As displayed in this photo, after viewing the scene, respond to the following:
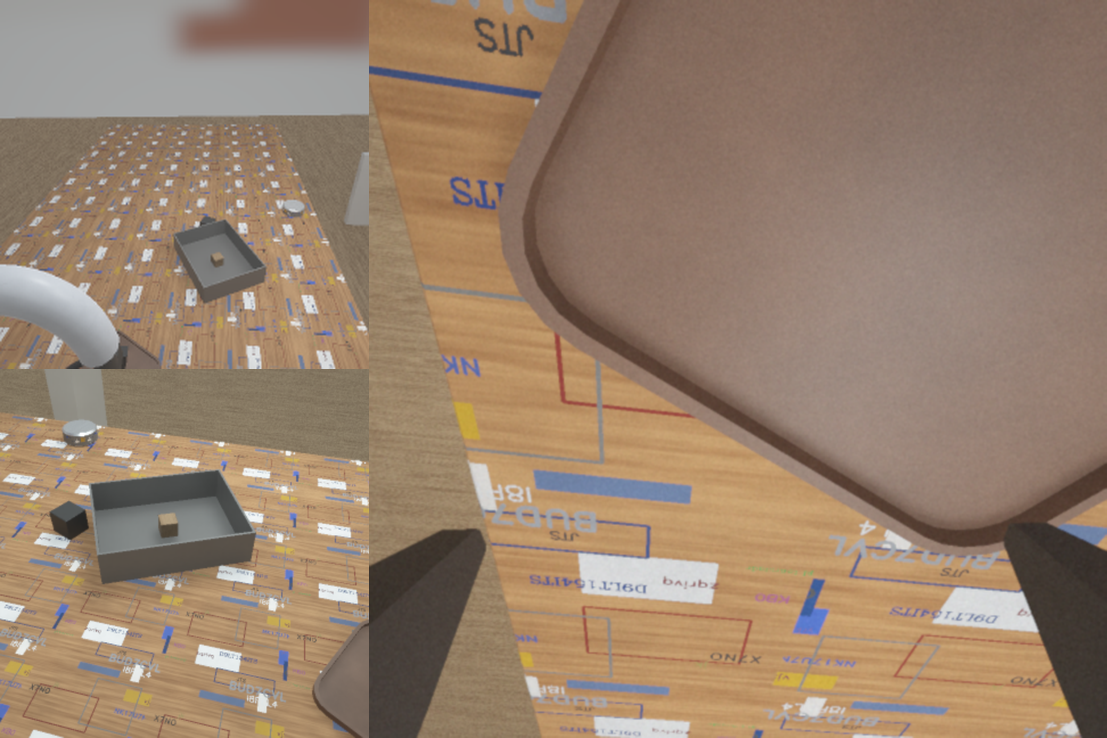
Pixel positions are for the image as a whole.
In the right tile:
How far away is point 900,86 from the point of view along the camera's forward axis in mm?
96

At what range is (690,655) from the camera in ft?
0.780

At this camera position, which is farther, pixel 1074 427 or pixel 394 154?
pixel 1074 427

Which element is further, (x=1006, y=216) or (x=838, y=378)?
(x=838, y=378)

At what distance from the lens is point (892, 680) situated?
0.250 meters

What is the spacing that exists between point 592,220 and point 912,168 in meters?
0.078

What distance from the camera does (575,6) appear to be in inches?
3.63

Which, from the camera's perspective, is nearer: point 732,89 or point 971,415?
point 732,89

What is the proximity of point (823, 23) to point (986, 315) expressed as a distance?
0.272ft

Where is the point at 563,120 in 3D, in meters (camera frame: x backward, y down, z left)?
(-0.095, -0.052, 0.037)

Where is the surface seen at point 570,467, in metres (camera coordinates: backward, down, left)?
(-0.164, 0.036, 0.061)

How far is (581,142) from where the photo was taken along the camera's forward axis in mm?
103

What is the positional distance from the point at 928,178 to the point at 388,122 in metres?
0.126

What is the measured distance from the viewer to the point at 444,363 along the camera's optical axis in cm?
14.0

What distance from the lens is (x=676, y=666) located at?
0.244 meters

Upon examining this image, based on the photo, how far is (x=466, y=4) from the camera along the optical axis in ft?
0.303

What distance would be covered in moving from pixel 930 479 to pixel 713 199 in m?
0.121
